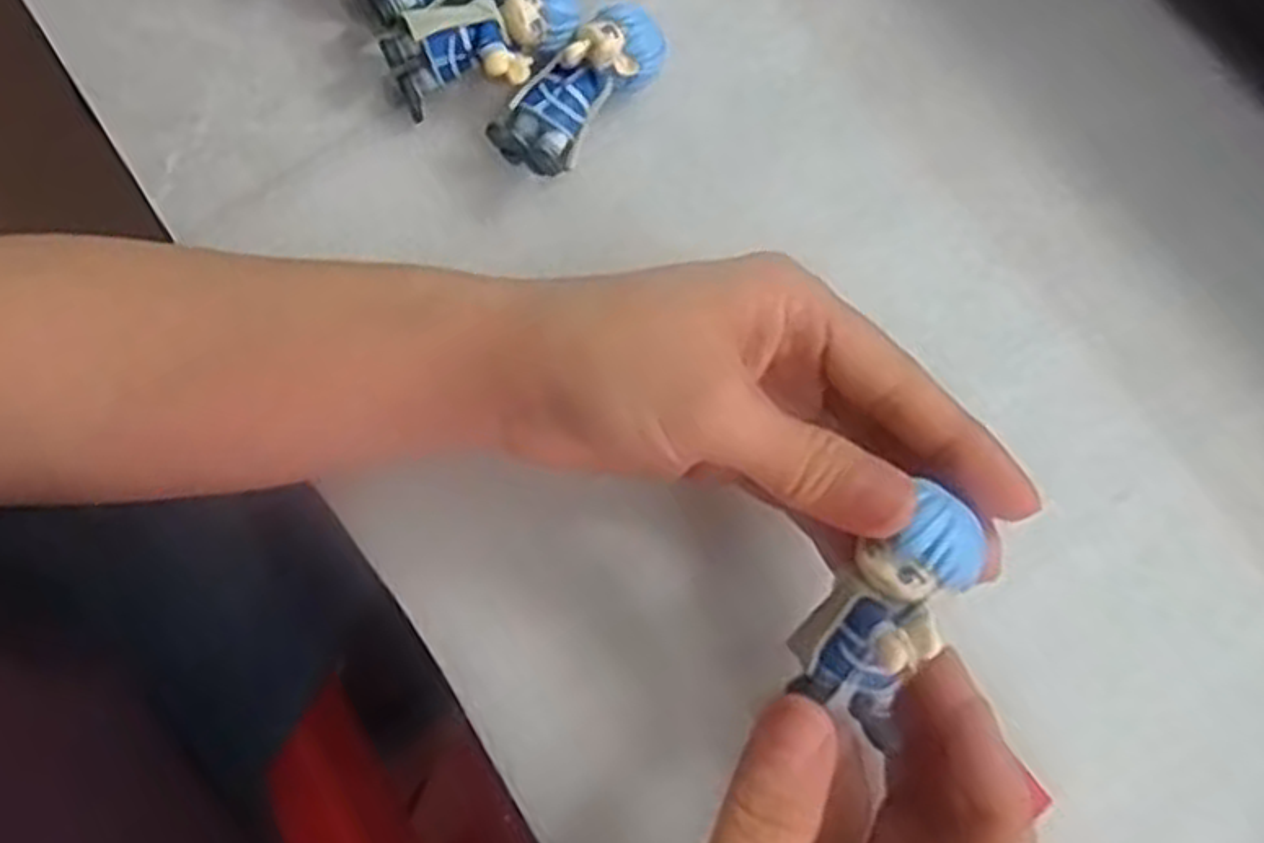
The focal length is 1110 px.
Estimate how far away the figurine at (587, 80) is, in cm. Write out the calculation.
Edges: (647, 13), (511, 164)
Physical size ≈ 6.3 cm
Size in pixels = √((647 − 511)² + (164 − 13)²) = 203 px
Distance from the camera = focal length × physical size / size in pixels = 1110 × 6.3 / 203 = 34.4 cm
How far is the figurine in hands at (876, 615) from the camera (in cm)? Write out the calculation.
Edges: (951, 492), (831, 714)
Physical size ≈ 5.8 cm
Size in pixels = √((951 − 831)² + (714 − 492)²) = 252 px
Distance from the camera = focal length × physical size / size in pixels = 1110 × 5.8 / 252 = 25.5 cm
